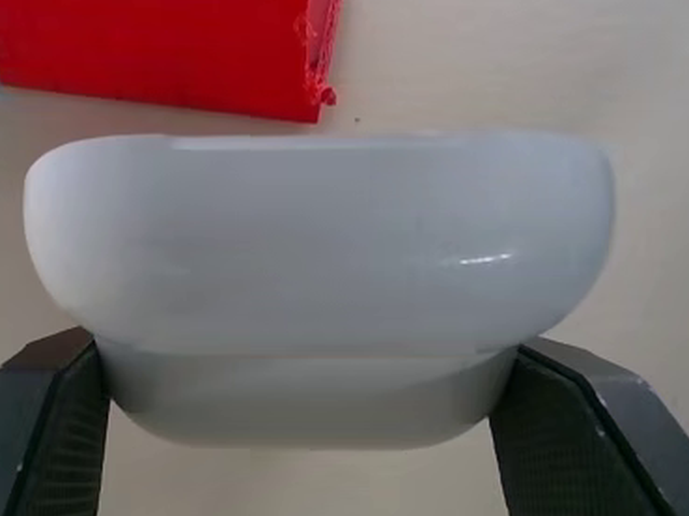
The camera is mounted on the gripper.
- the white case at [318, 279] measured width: 2.1 in.
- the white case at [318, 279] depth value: 2.8 in.
